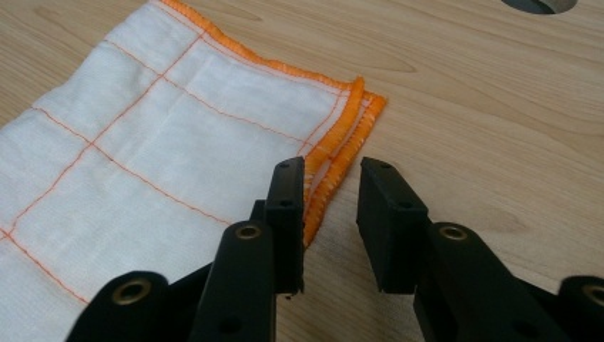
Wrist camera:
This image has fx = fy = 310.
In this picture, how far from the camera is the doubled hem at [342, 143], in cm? I'd estimate 14.2 centimeters.
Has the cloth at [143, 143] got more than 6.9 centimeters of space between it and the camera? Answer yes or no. Yes.
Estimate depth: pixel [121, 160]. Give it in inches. That's 5.6 inches.
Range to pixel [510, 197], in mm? Roughly 129 millimeters from the viewpoint.
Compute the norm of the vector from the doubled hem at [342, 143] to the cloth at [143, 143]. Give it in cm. 9.5 centimeters
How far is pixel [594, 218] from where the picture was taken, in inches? Pixel [594, 218] sits about 4.9 inches away.
